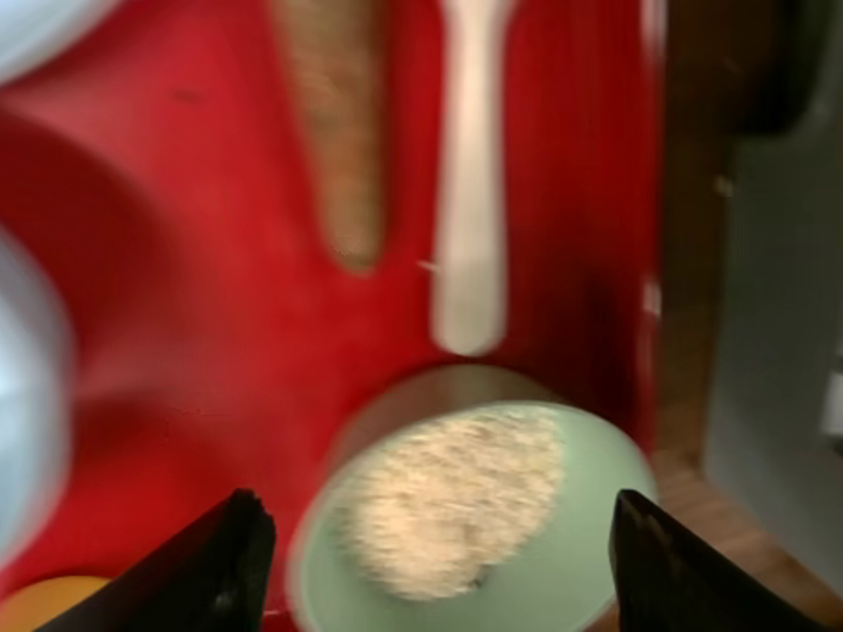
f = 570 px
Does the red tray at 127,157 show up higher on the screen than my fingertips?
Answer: Yes.
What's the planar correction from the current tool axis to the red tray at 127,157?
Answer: 8.5 centimeters left; 4.4 centimeters up.
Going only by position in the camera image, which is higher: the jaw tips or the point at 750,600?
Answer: The jaw tips.
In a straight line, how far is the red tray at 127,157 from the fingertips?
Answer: Approximately 13.0 centimeters.
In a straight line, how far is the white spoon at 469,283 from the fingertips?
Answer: Approximately 10.4 centimeters.
